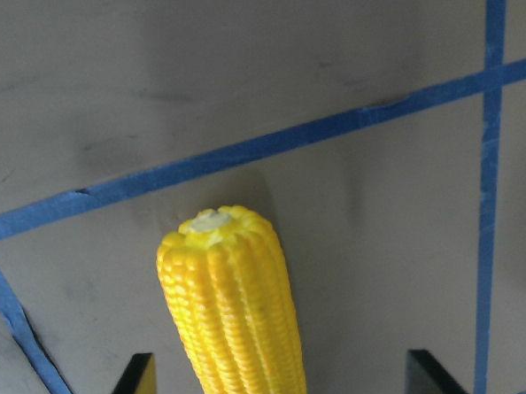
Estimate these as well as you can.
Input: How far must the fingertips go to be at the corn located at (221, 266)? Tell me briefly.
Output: The corn located at (221, 266) lies roughly 46 mm from the fingertips.
